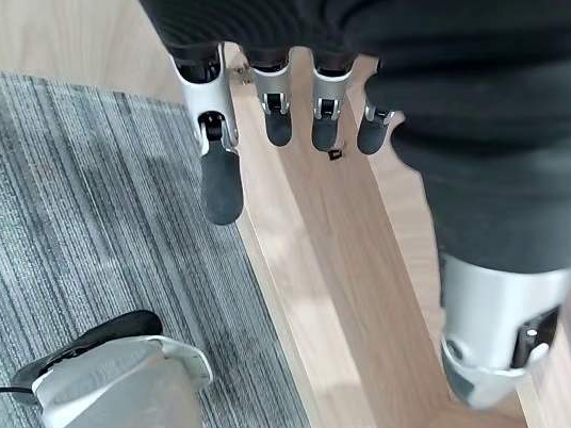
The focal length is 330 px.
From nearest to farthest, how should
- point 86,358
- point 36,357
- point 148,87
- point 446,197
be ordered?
point 446,197 → point 86,358 → point 36,357 → point 148,87

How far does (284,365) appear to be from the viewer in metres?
0.622

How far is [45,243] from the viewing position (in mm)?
479

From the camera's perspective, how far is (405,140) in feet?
0.207

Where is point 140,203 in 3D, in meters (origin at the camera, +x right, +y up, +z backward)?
(-0.233, 0.016, -0.553)

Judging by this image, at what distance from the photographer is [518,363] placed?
75 mm

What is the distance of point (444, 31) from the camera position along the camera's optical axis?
0.159 feet

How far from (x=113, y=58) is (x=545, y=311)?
0.540 m

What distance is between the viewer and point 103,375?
0.774 ft

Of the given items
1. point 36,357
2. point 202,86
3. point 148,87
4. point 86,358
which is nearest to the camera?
point 202,86

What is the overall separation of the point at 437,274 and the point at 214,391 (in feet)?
1.483

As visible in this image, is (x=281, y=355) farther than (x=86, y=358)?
Yes

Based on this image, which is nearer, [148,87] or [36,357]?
[36,357]

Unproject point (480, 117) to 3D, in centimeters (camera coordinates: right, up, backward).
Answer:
(3.0, 1.5, -5.0)

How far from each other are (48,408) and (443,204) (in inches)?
10.91

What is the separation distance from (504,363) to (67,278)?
1.783ft

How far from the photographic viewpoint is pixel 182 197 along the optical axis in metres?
0.590

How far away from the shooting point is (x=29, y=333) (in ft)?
1.480

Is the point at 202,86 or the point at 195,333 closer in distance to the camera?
the point at 202,86

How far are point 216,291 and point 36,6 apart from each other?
17.17 inches

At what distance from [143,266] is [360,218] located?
15.76 inches

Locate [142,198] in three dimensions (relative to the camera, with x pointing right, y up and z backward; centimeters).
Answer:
(-23.1, 2.4, -55.6)

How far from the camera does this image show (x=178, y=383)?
23.9 centimetres
